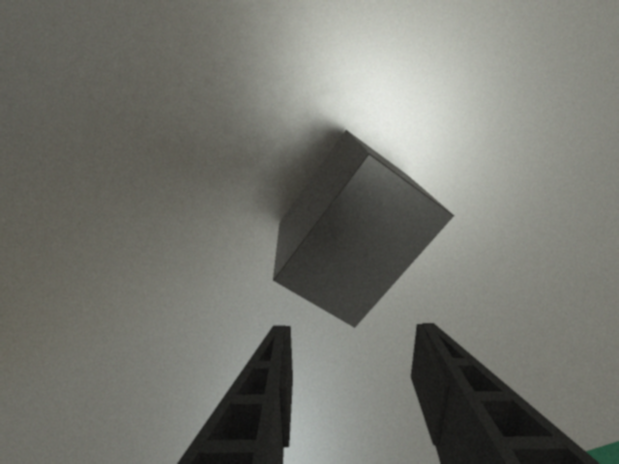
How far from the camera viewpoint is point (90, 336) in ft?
0.809

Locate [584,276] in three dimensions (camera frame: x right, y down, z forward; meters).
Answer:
(0.178, 0.029, 0.241)

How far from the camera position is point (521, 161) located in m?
0.211

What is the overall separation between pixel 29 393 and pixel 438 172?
313mm

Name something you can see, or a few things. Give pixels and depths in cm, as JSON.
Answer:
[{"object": "block", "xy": [354, 231], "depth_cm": 14.9}]

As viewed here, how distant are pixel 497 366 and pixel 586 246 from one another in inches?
4.02

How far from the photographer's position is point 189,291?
236mm

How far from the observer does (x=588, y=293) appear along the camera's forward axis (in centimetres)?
24.6

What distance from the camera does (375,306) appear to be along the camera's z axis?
245 mm

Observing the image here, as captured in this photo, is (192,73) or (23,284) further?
(23,284)

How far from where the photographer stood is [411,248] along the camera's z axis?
153mm

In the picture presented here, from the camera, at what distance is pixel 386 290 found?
160mm

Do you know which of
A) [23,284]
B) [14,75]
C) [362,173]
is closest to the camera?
[362,173]

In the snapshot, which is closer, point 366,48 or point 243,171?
point 366,48

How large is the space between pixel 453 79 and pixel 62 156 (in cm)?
21.1

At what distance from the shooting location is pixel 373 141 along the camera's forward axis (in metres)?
0.204

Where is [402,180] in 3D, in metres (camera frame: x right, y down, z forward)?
(0.036, -0.020, 0.142)

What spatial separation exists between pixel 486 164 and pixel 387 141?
0.193 feet
